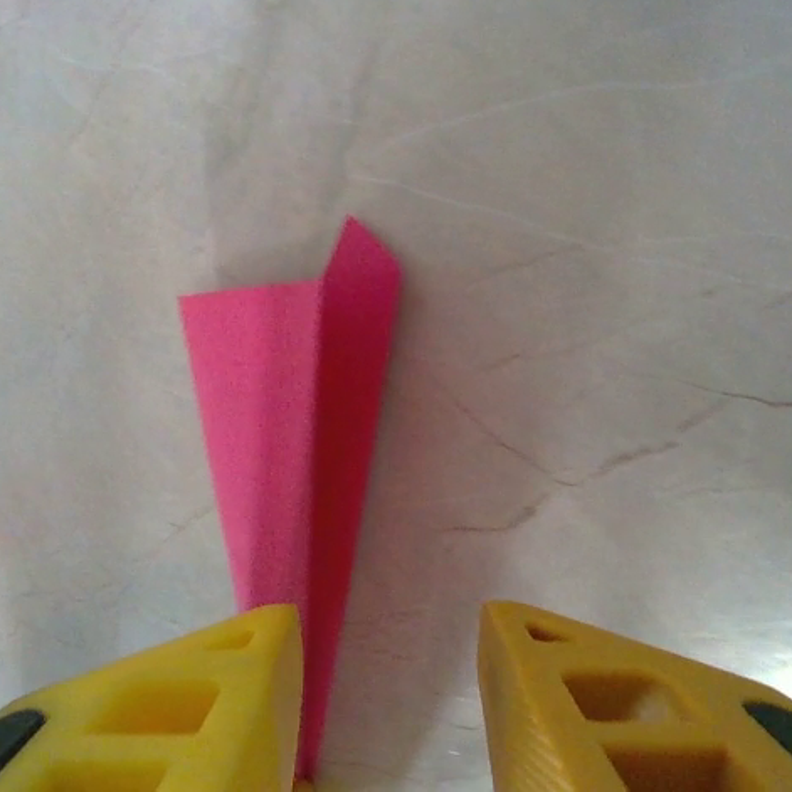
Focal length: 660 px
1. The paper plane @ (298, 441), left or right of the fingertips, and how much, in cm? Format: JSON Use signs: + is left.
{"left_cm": 2.2}
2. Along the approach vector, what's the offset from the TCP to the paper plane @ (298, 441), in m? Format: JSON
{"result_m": 0.077}
